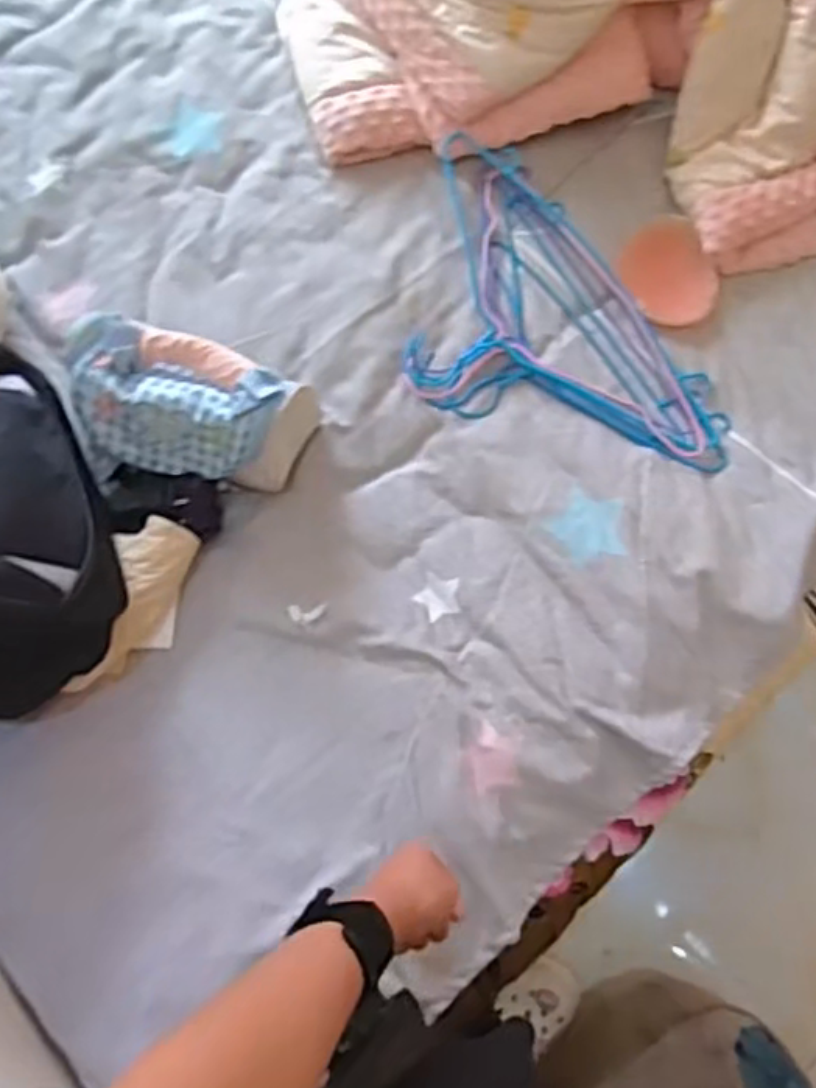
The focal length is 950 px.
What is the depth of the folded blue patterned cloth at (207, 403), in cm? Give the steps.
Edge pixels: (68, 392), (320, 411)
Real span: about 22.8 cm
Apparent span = sqrt((320 - 68)^2 + (411 - 392)^2) = 253 px
Distance = focal length * real span / apparent span = 950 * 22.8 / 253 = 85.6 cm
